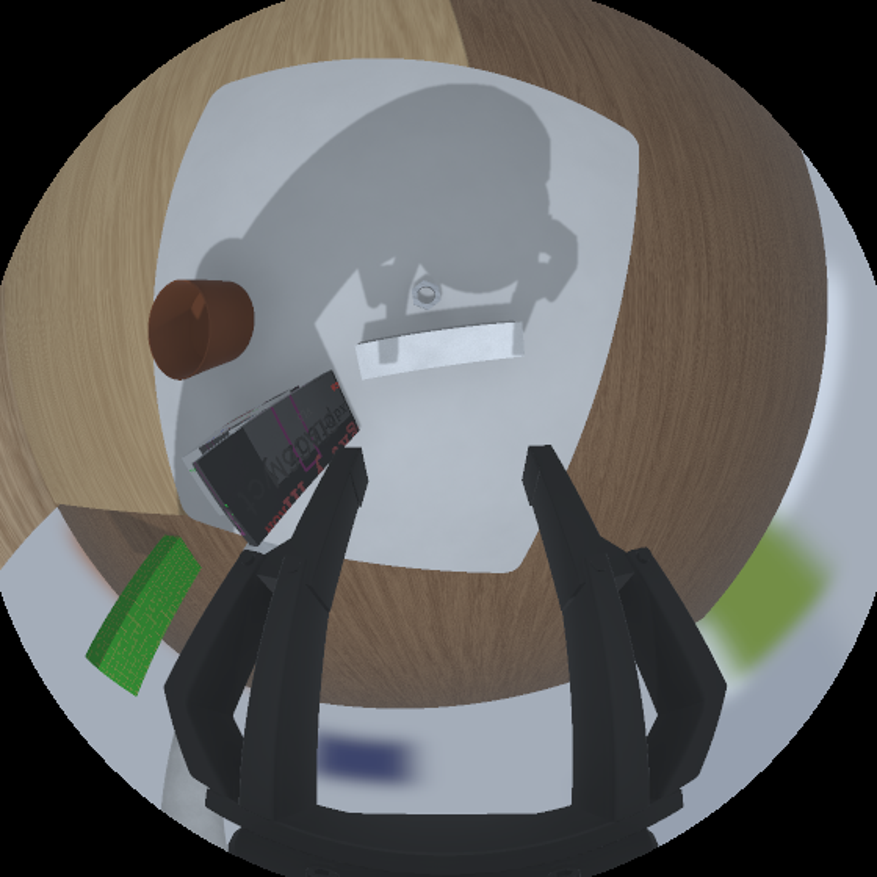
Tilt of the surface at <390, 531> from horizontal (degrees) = 0
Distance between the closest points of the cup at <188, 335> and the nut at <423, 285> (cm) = 11
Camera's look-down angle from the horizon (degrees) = 65
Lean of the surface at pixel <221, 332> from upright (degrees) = 0
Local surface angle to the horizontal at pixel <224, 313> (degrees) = 90
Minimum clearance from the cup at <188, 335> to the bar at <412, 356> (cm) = 8
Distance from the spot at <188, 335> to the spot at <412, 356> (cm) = 17
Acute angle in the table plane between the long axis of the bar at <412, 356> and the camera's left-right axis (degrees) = 8
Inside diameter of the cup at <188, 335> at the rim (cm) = 6
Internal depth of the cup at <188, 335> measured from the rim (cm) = 4
